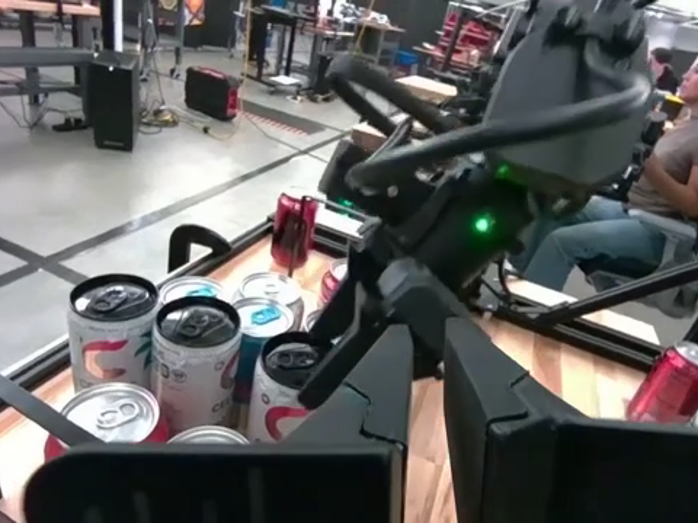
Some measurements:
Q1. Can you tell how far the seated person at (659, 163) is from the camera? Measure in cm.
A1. 175.2 cm

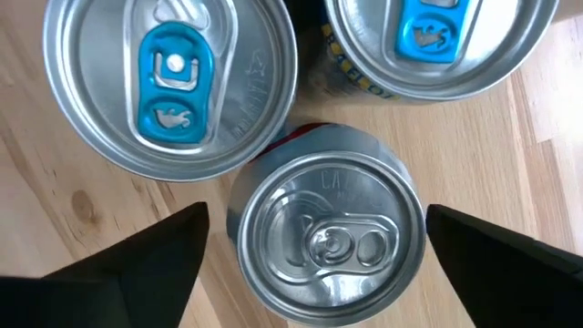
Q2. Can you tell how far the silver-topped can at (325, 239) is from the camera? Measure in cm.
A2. 8.4 cm

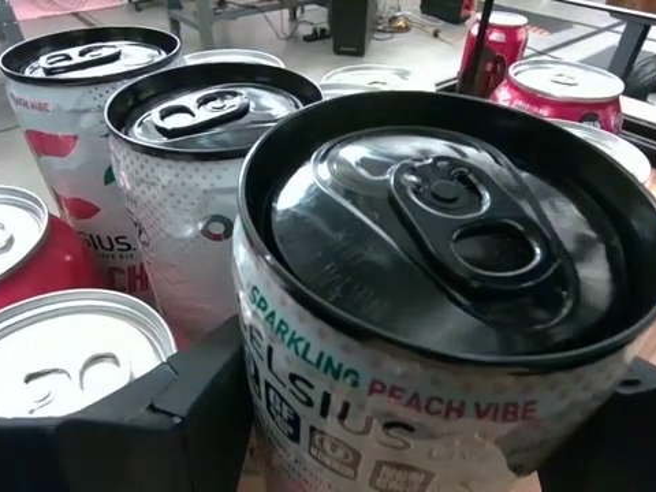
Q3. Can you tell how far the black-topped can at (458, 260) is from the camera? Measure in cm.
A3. 6.5 cm

